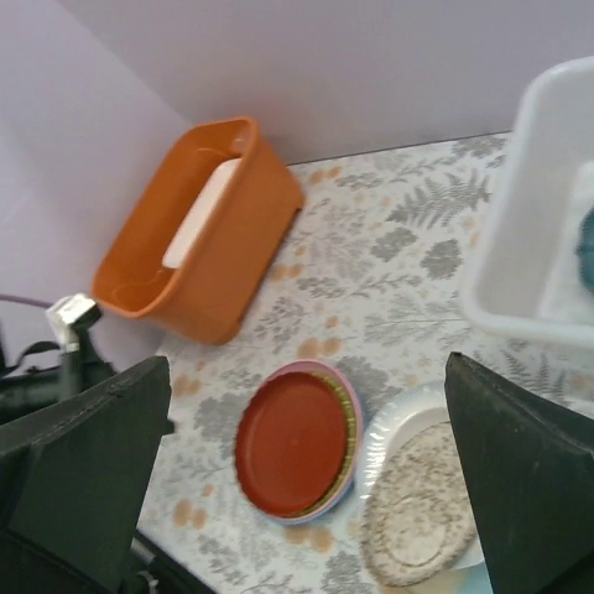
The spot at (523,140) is 0.13 m above the table.
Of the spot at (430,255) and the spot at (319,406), the spot at (430,255) is lower.
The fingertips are 0.40 m off the table.
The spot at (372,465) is 0.04 m above the table.
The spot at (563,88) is 0.11 m above the table.
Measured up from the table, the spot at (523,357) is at 0.00 m.
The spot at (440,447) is 0.03 m above the table.
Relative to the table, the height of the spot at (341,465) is 0.04 m.
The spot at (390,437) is 0.04 m above the table.
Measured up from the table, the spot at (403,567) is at 0.06 m.
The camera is 0.51 m above the table.
